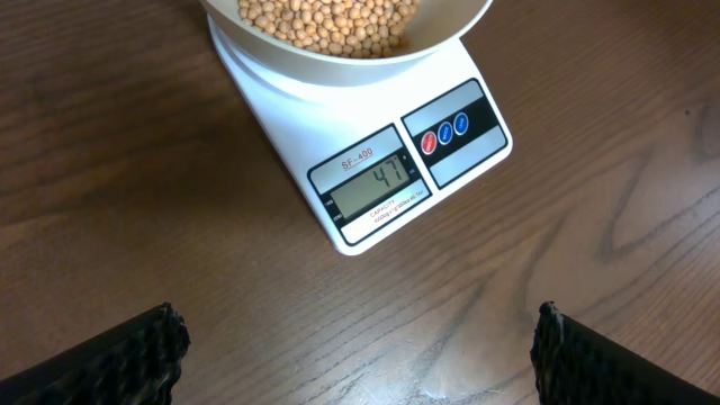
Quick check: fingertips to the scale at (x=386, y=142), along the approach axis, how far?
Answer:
Approximately 6.3 inches.
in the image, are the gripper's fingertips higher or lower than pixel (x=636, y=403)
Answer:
In the image, the gripper's fingertips appear higher than pixel (x=636, y=403).
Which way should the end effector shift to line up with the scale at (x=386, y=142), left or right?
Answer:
The answer is right.
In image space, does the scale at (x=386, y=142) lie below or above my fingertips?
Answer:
The scale at (x=386, y=142) appears above the fingertips in the image.
